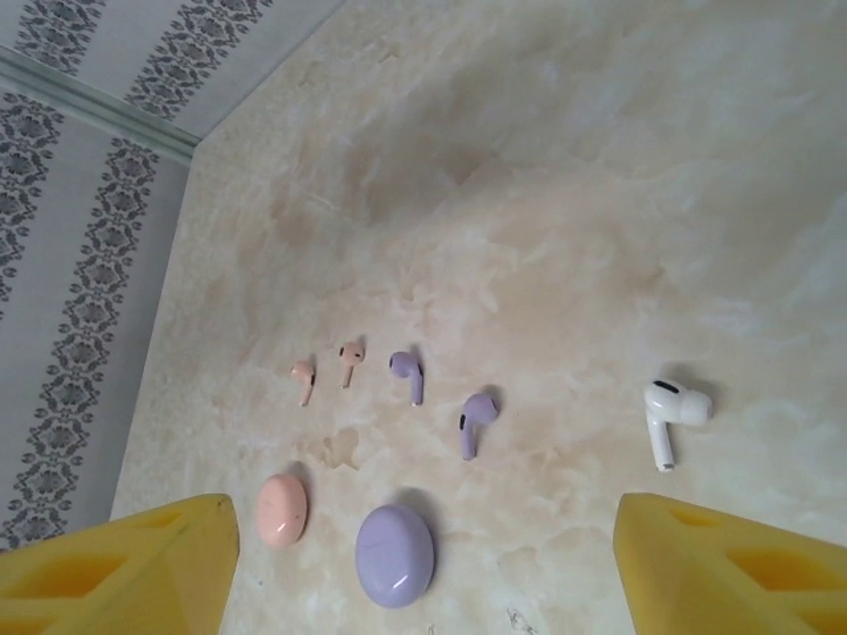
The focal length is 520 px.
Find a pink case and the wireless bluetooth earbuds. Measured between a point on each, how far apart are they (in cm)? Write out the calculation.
Pink case: at (281, 509), depth ≈ 34.3 cm
Wireless bluetooth earbuds: at (474, 421), depth ≈ 25.3 cm
Offset across the image ≈ 14.1 cm
Depth offset = 34.3 - 25.3 = 9.0 cm
Total distance = √(offset across the image² + depth offset²) = √(14.1² + 9.0²) = 16.7 cm
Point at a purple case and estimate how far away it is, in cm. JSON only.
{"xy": [393, 553], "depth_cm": 25.5}
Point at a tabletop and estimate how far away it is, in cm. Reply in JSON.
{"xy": [569, 199], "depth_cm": 25.3}
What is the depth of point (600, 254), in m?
0.233
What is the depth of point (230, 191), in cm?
63.4
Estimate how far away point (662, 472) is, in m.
0.191
